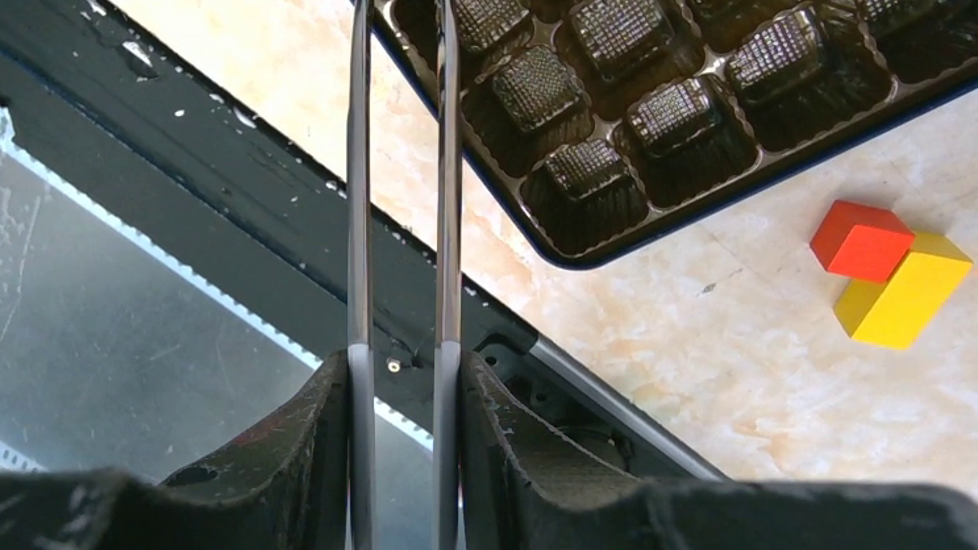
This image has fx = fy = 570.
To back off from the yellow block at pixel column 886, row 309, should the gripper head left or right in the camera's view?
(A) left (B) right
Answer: A
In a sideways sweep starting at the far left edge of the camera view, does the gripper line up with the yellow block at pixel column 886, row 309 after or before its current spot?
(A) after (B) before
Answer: A
